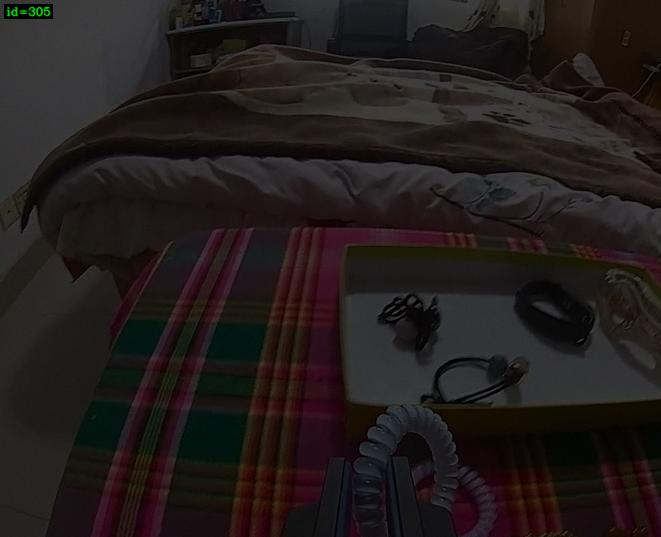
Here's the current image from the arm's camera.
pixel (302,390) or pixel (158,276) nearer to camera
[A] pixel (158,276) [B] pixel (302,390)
B
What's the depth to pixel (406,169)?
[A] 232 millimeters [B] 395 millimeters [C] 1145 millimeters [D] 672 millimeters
D
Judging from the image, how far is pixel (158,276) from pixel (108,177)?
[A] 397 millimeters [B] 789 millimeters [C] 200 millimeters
A
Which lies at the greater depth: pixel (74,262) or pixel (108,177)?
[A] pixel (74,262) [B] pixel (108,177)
A
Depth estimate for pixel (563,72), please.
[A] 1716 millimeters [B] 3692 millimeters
A
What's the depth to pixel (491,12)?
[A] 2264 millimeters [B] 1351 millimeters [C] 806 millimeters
A
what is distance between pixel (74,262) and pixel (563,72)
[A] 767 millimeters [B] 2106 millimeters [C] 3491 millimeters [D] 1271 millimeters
B
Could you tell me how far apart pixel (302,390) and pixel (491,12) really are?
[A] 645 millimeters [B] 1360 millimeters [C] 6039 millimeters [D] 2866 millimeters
D
